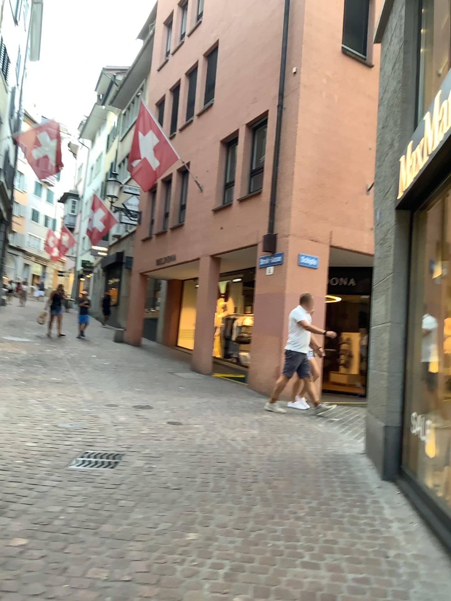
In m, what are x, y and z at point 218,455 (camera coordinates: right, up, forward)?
(-0.06, -1.46, 4.52)

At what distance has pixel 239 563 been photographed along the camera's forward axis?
260 cm

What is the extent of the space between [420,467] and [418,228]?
205cm

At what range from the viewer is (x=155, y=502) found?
3340 millimetres

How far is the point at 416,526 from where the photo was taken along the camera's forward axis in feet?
10.5

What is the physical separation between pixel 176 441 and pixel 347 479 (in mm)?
1662

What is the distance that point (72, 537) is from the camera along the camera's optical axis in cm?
278

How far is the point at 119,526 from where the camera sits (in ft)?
9.69

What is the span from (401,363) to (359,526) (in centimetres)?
167

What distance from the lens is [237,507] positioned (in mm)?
3359

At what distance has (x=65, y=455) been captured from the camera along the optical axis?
4.22m

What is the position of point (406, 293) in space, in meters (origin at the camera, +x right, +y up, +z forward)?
(1.61, 0.00, 4.43)

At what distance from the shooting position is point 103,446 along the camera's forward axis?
4555mm

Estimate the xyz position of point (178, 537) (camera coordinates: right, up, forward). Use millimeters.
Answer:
(-262, -1386, 2848)

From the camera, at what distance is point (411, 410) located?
4.32 metres
